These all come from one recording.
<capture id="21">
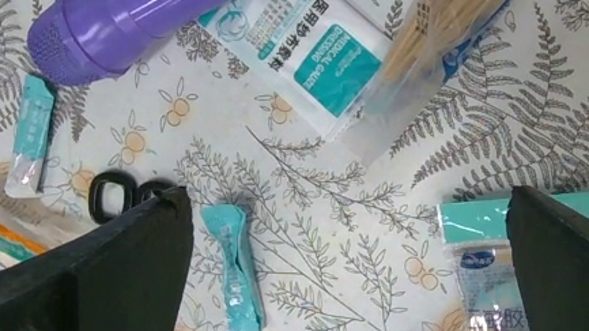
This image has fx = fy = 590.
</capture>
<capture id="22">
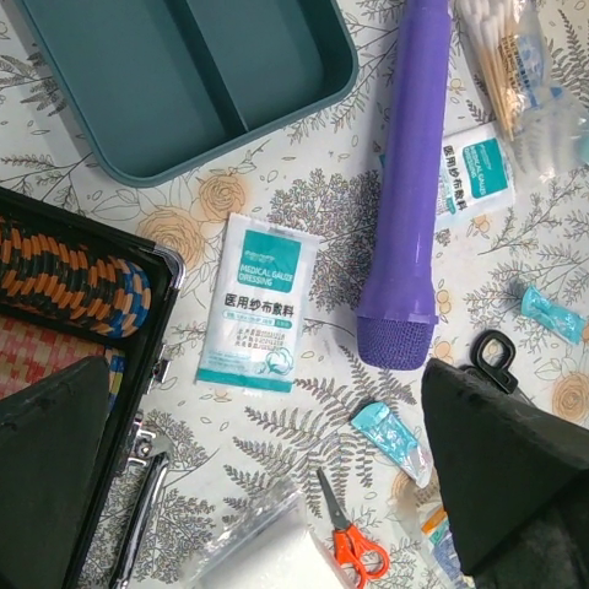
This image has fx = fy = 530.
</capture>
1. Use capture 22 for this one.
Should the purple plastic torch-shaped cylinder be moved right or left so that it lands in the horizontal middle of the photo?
left
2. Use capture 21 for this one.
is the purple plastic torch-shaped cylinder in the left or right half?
left
